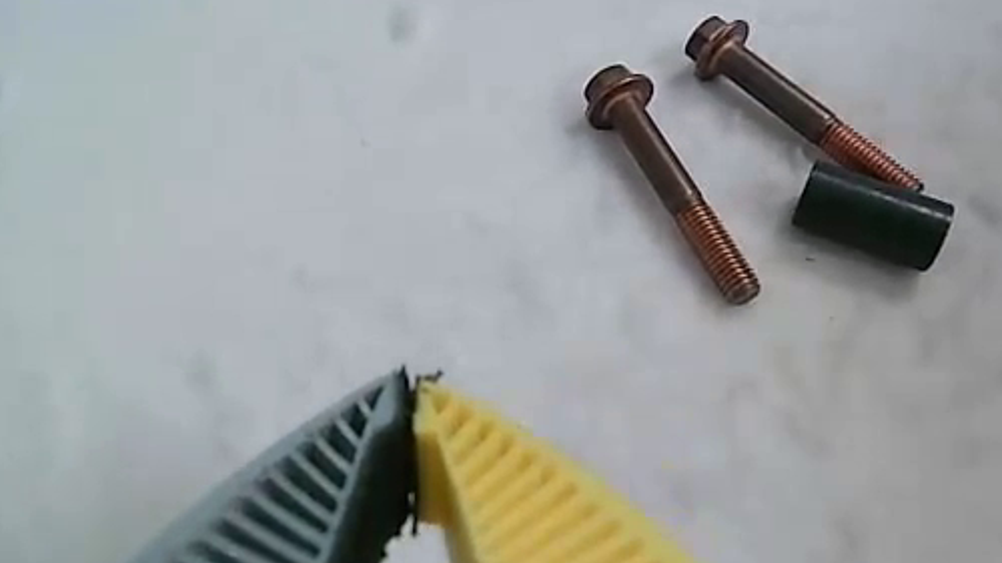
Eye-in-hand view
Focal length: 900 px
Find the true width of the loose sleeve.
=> 0.017 m
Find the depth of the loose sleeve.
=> 0.218 m
